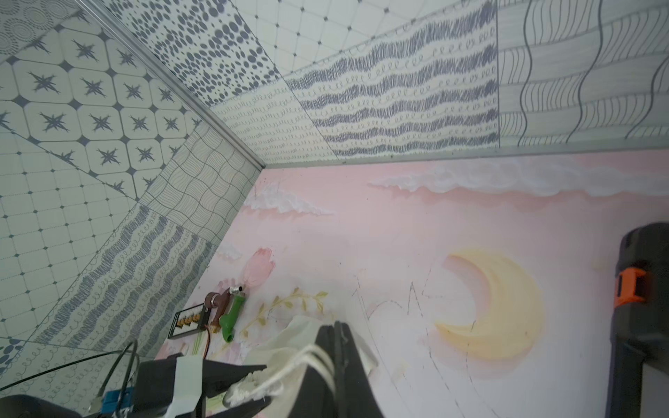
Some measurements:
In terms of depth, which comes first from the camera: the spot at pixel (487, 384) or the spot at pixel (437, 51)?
The spot at pixel (487, 384)
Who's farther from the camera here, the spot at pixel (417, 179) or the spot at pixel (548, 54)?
The spot at pixel (417, 179)
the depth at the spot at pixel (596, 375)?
~26.5 cm
